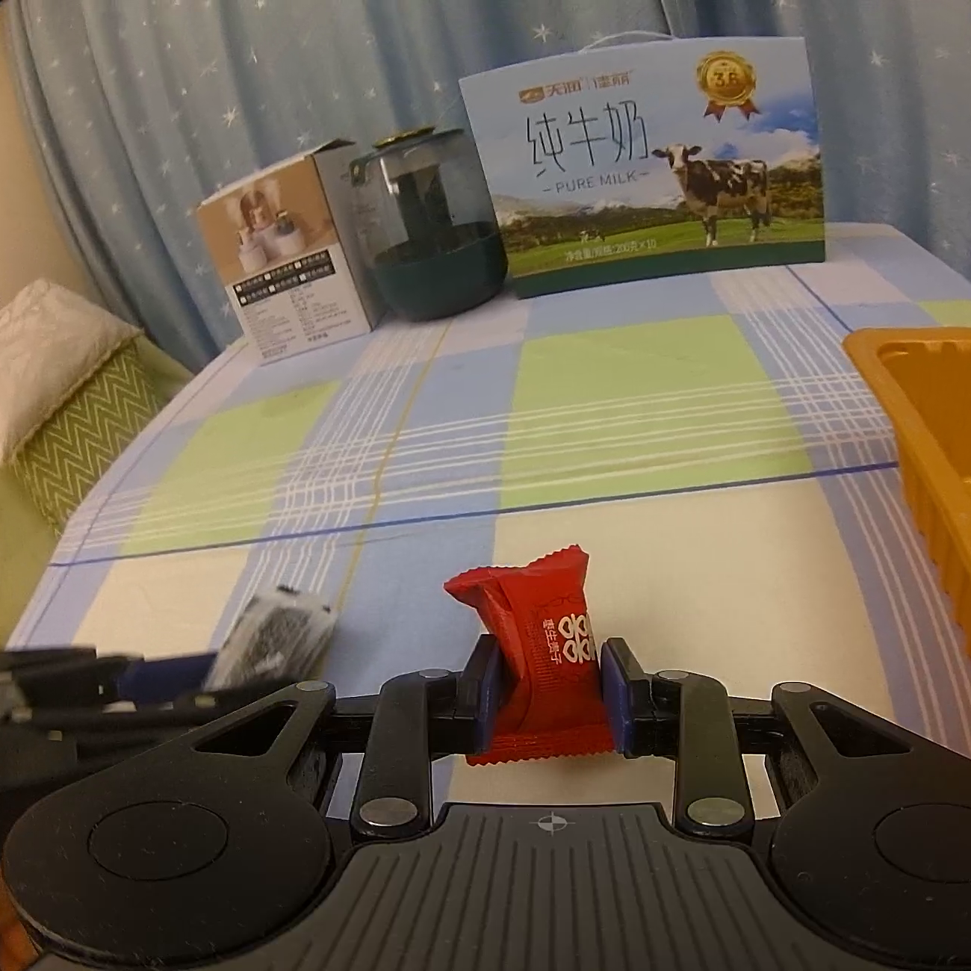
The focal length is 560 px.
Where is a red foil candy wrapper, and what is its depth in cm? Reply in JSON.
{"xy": [545, 657], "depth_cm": 13.3}
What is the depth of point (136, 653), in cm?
24.2
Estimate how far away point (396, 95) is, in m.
0.584
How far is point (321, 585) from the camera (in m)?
0.249
